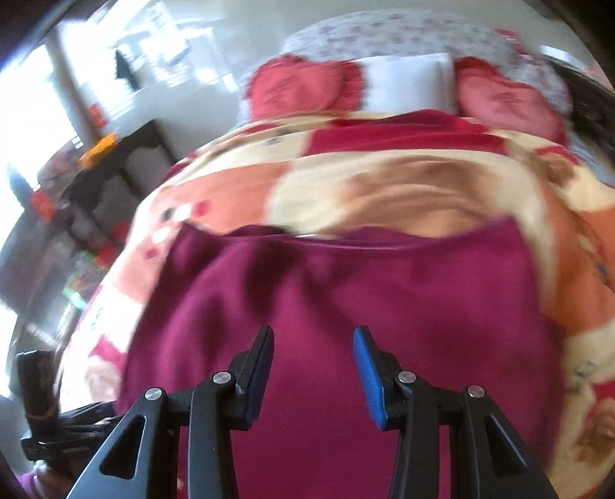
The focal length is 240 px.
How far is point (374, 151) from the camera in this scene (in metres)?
0.26

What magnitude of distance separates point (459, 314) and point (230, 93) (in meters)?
1.47

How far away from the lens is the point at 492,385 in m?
0.10

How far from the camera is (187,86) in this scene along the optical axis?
3.183ft

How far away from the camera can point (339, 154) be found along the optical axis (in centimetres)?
27.8

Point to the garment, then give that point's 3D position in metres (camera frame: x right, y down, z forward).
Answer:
(346, 292), at (0.029, 0.016, 0.184)

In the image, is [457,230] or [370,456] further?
[457,230]

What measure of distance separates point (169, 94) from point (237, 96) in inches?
21.10

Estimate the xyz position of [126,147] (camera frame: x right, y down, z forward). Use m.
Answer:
(-1.205, -0.819, 1.053)

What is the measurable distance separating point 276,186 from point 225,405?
0.26 m

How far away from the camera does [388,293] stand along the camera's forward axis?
172 millimetres

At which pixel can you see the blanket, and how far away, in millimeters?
[384,184], 212 millimeters

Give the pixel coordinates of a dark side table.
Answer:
[115, 154]

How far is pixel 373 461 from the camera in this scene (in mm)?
116

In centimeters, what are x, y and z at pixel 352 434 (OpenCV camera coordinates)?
(2.9, 10.9, 13.1)

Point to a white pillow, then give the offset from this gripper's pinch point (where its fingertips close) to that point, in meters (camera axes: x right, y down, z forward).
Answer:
(408, 85), offset (0.271, -0.552, 0.331)

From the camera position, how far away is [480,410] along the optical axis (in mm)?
52

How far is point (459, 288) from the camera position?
14.5 cm

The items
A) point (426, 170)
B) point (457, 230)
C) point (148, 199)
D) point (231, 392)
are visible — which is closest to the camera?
point (231, 392)

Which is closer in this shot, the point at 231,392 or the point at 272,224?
the point at 231,392

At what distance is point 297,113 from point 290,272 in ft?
1.44
